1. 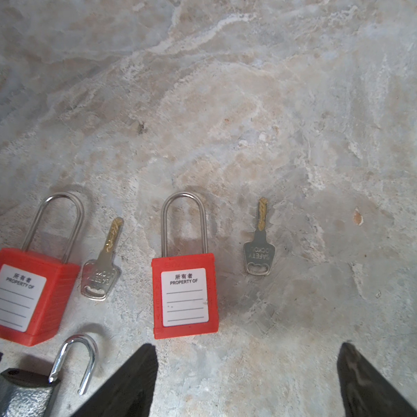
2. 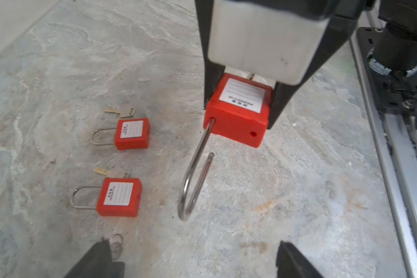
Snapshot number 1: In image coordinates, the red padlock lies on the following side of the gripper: left.
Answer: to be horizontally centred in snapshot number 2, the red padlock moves right.
